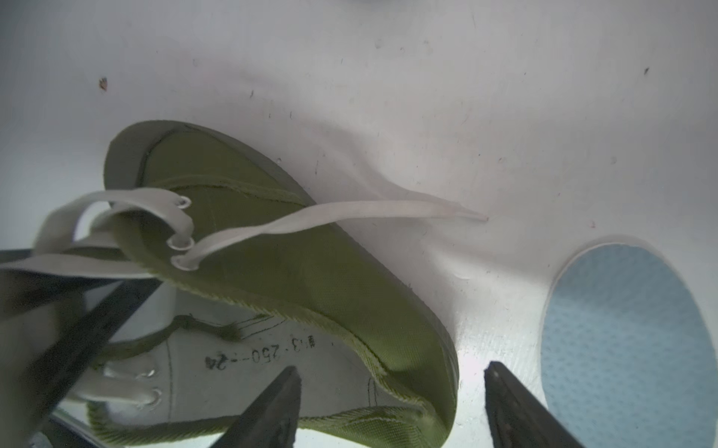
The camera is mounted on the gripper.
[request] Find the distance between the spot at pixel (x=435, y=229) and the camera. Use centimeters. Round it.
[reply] around 16 cm
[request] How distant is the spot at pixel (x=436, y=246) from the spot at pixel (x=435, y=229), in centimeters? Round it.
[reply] around 1 cm
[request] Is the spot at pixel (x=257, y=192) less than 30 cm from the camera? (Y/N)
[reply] Y
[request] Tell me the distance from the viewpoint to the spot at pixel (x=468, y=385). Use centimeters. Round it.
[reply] around 16 cm
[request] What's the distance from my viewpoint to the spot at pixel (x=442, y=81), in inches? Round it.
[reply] around 6 in
